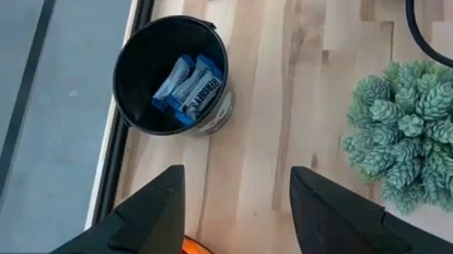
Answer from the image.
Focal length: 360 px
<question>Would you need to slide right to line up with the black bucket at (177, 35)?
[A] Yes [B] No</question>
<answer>B</answer>
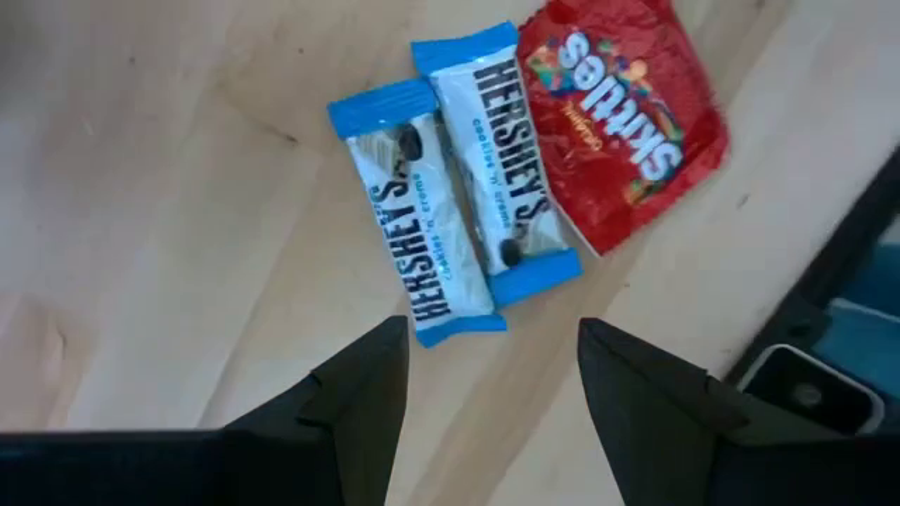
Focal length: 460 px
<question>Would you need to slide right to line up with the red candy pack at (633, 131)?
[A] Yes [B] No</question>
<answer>A</answer>
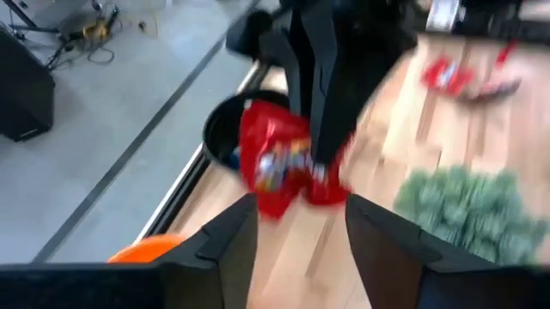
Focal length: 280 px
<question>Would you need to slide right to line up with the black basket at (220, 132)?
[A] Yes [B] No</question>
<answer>B</answer>
